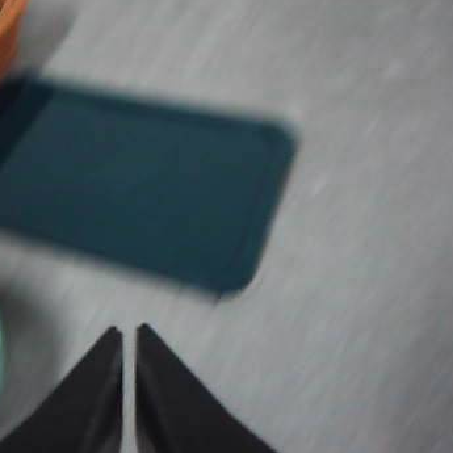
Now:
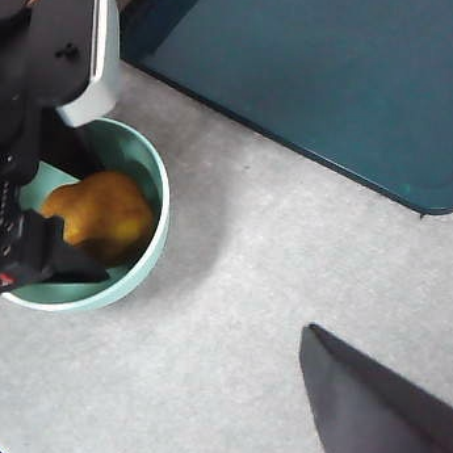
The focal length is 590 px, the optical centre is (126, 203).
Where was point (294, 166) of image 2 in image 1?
[108, 279]
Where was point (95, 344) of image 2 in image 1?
out of view
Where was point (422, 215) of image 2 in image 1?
[216, 299]
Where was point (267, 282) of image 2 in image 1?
hidden
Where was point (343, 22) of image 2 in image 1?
[126, 156]
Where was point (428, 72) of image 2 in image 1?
[197, 184]
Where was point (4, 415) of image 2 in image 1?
out of view
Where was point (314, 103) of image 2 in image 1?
[115, 223]
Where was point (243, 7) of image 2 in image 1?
[45, 155]
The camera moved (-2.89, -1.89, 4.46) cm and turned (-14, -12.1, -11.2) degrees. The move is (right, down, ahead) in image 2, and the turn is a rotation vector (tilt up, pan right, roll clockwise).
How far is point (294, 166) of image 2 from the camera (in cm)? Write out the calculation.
Match in image 1: (108, 279)
Lens distortion: small
Corrected for the turn = (108, 279) rotated by (14, 12.1, 11.2) degrees = (233, 142)
Disparity in x = 233 - 294 = -61 px
Pixels from centre = 233 - 126 = 107 px
Depth = (focal length * move right - pixels from centre * move ahead) / disparity = (590 * (-2.89) - 107 * 4.46) / (-61) = (-1705.1 - 477.22) / (-61) = -2182.32 / (-61) = 35.8 cm
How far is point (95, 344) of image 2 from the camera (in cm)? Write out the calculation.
Match in image 1: out of view, so can't triangulate
Depth by eye: about 35.5 cm
